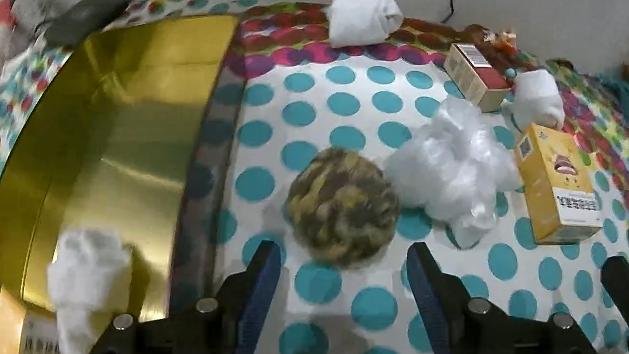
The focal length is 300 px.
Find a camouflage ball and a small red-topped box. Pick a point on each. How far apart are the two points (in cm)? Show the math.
Camouflage ball: at (343, 205), depth ≈ 12.2 cm
Small red-topped box: at (472, 74), depth ≈ 22.0 cm
Difference in the image plane ≈ 14.1 cm
Depth difference = 22.0 - 12.2 = 9.8 cm
Distance = √(difference in the image plane² + depth difference²) = √(14.1² + 9.8²) = 17.2 cm
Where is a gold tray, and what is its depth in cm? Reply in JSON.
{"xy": [103, 150], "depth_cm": 17.0}
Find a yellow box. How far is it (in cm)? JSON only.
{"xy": [564, 212], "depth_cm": 15.0}
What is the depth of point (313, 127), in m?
0.20
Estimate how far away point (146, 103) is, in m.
0.20
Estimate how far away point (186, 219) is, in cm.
10.8
